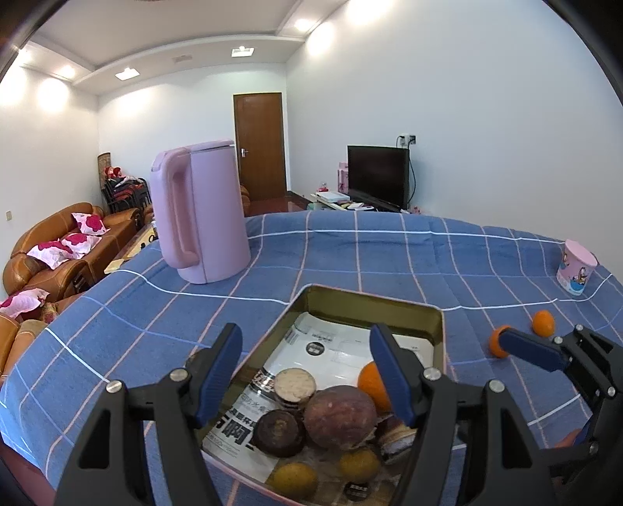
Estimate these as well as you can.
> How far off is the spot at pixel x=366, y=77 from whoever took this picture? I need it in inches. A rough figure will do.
Around 63 inches.
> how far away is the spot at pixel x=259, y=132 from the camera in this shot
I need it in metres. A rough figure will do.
Around 3.70 metres.
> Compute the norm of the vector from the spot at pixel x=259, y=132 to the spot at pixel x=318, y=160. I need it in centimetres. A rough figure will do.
Around 154 centimetres.
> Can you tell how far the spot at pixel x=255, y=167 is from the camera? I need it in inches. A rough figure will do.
Around 155 inches.
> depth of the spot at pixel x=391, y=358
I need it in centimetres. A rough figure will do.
Around 9 centimetres.
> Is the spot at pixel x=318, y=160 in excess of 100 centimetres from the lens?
Yes.
